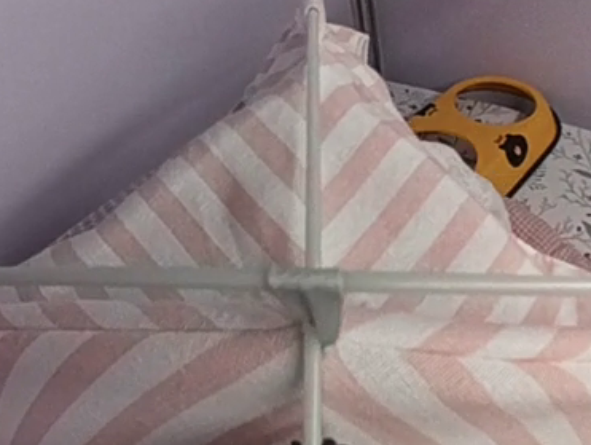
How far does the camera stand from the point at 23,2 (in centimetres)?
44.5

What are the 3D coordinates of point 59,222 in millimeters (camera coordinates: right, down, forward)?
(-261, 2, 564)

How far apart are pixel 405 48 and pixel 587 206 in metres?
0.444

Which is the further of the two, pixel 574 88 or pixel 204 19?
pixel 574 88

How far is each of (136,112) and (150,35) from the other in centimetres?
9.1

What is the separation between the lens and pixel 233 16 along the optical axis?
26.74 inches

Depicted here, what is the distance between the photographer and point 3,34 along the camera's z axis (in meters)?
0.442

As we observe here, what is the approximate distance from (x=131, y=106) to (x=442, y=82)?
57.1cm

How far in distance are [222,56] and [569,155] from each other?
0.515m

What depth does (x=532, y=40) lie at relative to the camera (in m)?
0.764

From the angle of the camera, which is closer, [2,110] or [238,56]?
[2,110]

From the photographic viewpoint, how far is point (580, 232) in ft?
2.037

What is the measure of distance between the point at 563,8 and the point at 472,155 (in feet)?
0.898

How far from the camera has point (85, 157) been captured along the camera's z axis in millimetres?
568

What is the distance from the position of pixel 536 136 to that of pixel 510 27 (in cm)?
19.1

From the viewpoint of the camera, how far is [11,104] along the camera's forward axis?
1.557 feet

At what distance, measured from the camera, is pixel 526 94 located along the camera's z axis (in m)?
0.788

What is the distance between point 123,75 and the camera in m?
0.575

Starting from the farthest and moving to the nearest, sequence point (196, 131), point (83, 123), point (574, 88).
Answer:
point (574, 88) → point (196, 131) → point (83, 123)

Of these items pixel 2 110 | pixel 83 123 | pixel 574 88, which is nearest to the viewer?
pixel 2 110

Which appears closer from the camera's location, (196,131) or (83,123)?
(83,123)

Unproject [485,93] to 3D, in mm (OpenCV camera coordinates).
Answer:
(313, -211, 841)

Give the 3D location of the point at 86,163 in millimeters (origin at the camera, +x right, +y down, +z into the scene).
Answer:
(-233, -64, 573)
